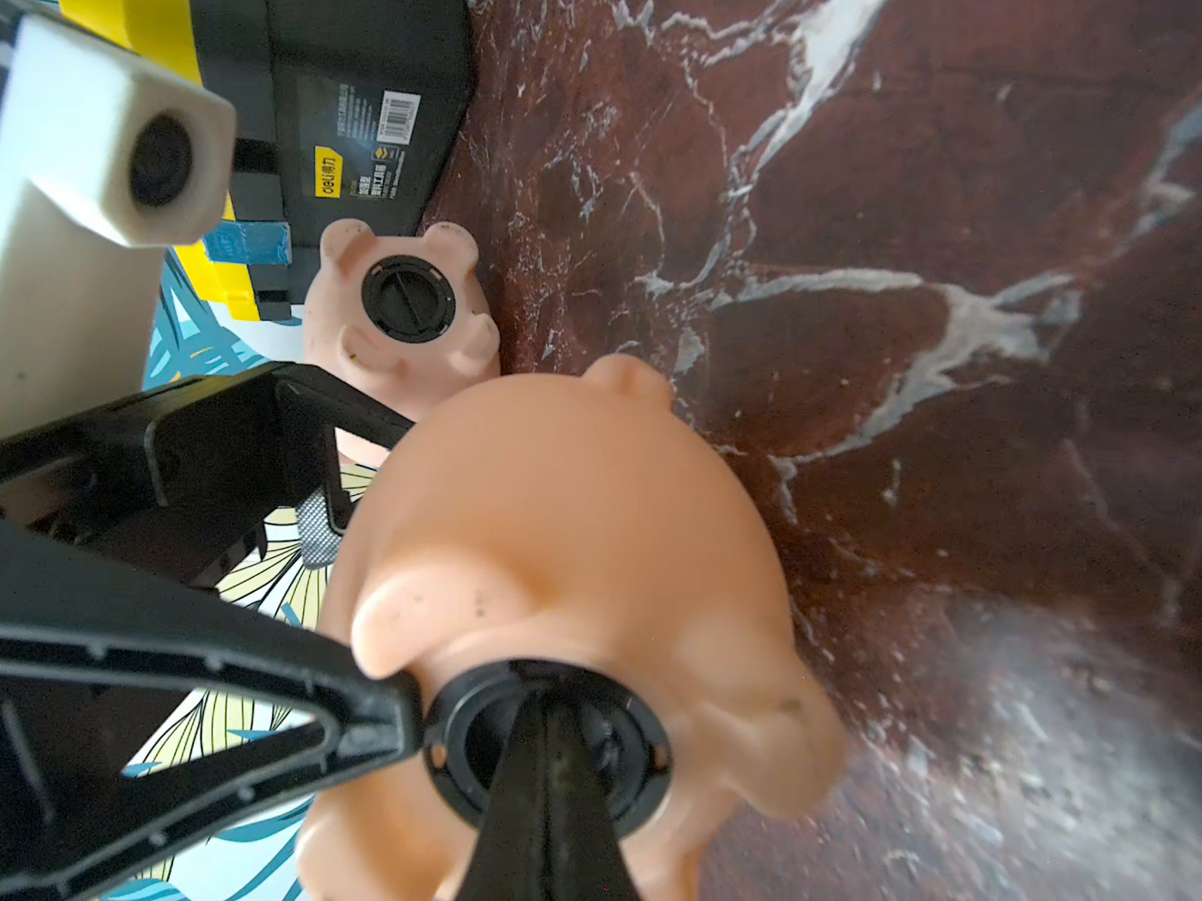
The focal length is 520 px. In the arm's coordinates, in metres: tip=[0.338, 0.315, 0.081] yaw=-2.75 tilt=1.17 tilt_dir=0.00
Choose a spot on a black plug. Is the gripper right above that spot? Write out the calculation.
Black plug: pixel (454, 746)
Going straight down, the gripper lands at: (544, 727)
Error right in the picture ≈ 0.002 m
Error up in the picture ≈ 0.002 m
Picture right, in the arm's axes = (cos(yaw), sin(yaw)) = (cos(-2.75), sin(-2.75)) = (-0.924, -0.382)
Picture up, in the arm's axes = (-sin(yaw), cos(yaw)) = (0.382, -0.924)
Move = error right × picture right + error up × picture up = 0.002 × (-0.924, -0.382) + 0.002 × (0.382, -0.924) = (-0.001, -0.003) m
Goal = tip + move = (0.338, 0.315) + (-0.001, -0.003) = (0.337, 0.312) m
Length of the move = √((-0.001)² + (-0.003)²) = 0.003 m
Lined up (within 0.02 m)? 0.003 < 0.02, so yes
